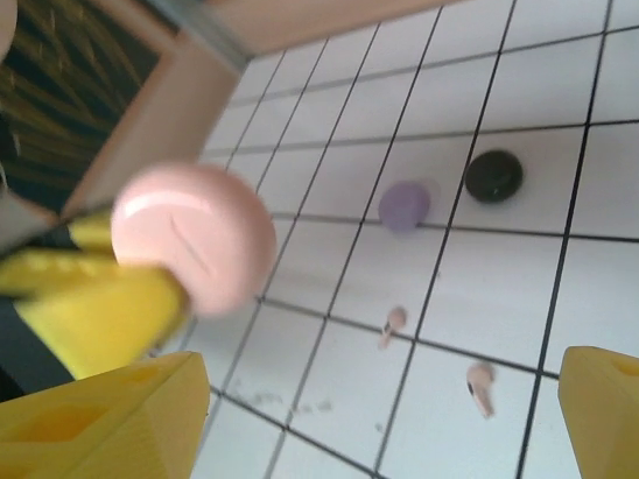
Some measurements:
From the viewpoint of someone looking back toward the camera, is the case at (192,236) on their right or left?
right
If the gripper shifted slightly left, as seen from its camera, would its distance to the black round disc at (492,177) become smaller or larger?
larger
